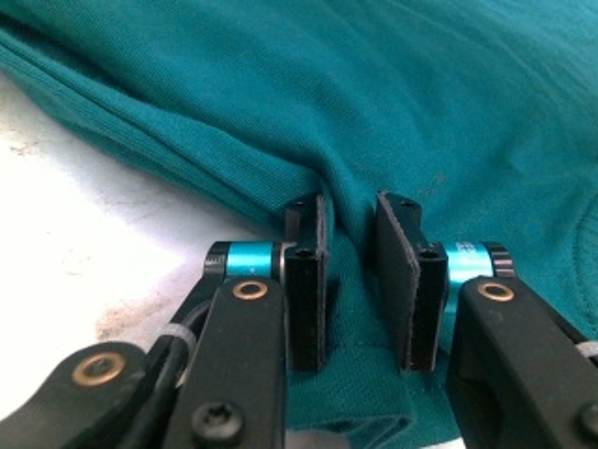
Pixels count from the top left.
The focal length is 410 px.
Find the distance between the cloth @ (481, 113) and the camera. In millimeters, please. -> 164
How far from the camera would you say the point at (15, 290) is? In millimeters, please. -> 95
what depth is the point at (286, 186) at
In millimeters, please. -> 104
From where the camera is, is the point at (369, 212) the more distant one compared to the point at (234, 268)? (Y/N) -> Y
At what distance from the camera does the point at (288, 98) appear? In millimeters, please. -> 123
